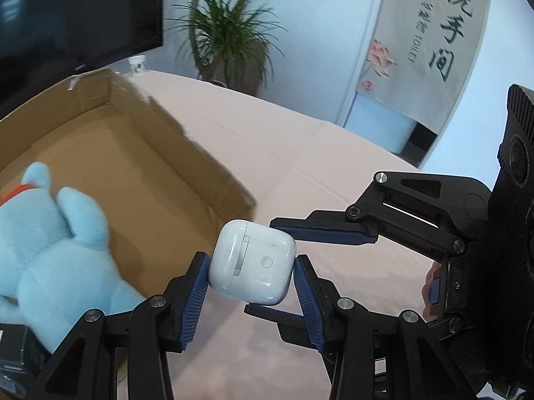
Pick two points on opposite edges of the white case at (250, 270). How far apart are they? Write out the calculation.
Physical size ≈ 5.0 cm
Edge pixels: (242, 301), (263, 225)
Size in pixels = √((263 - 242)² + (301 - 225)²) = 79 px
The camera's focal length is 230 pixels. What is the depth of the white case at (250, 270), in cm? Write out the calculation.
Distance from the camera = focal length × physical size / size in pixels = 230 × 5.0 / 79 = 14.6 cm
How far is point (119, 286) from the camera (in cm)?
16.0
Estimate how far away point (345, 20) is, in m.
0.992
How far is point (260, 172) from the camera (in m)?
0.394
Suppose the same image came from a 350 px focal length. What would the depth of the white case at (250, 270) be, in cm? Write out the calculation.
Distance from the camera = focal length × physical size / size in pixels = 350 × 5.0 / 79 = 22.2 cm
